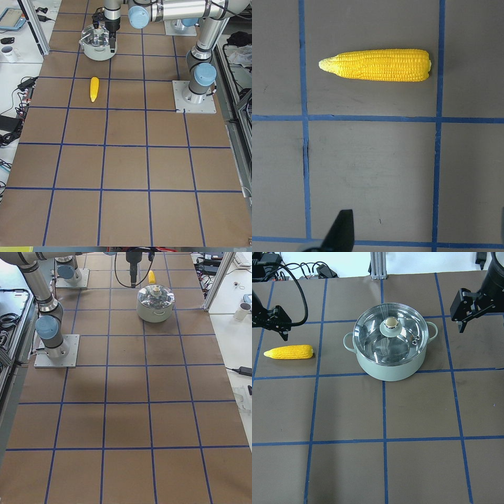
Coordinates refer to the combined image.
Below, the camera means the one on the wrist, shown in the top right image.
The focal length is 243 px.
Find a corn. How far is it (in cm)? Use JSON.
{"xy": [377, 65], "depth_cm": 37.6}
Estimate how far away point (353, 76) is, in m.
0.39
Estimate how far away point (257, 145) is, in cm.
44.5
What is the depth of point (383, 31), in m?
0.41
